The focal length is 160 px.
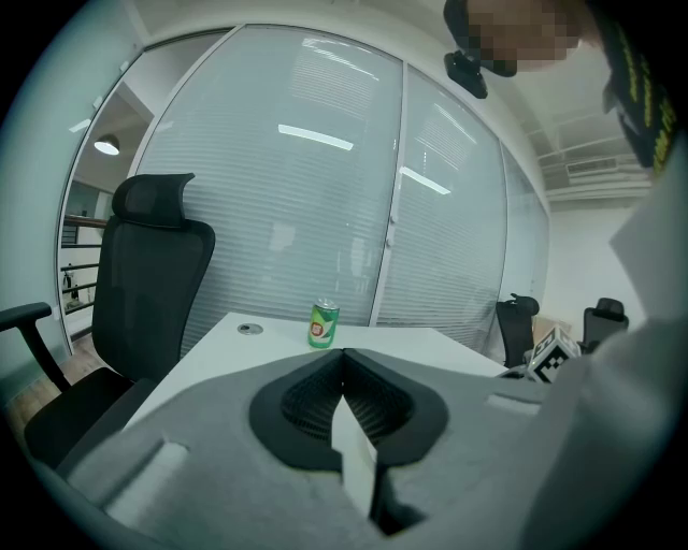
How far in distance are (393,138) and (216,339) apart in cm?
96.3

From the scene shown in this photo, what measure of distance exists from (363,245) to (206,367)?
573 mm

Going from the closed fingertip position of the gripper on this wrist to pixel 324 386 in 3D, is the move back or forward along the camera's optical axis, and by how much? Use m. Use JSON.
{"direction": "back", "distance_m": 0.029}

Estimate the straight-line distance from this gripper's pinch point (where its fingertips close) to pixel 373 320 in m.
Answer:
0.55

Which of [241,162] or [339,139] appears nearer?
[241,162]

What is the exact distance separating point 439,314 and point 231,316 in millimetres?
900

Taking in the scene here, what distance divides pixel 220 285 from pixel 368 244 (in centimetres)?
55.3

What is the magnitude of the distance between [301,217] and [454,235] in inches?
29.33

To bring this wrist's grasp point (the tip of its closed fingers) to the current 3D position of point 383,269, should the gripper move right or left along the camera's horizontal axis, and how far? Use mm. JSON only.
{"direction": "right", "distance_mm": 146}

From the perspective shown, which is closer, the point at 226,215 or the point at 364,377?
the point at 364,377

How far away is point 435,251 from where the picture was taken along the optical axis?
707mm

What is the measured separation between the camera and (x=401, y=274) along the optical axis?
0.66m

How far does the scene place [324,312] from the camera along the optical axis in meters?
0.36

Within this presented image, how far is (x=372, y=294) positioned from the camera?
0.64 meters

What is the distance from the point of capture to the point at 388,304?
0.66 m

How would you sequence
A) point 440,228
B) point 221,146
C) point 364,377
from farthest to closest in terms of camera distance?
point 440,228
point 221,146
point 364,377

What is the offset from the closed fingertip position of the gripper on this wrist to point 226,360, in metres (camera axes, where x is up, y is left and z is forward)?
(-0.109, 0.226, 0.131)

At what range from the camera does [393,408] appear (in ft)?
0.20

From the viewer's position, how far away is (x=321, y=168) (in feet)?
1.74

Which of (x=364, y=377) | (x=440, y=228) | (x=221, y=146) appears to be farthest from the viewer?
(x=440, y=228)

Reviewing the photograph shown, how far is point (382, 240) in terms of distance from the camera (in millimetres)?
623

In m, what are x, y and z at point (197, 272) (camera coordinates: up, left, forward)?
(0.003, 0.378, 0.336)

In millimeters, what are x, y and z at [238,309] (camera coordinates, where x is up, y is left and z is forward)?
(-129, 371, 504)

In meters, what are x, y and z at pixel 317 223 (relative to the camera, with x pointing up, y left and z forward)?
(0.174, 0.092, 0.551)

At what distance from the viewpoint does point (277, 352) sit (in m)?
0.32

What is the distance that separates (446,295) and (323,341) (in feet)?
2.33

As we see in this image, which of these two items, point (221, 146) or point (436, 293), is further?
point (436, 293)
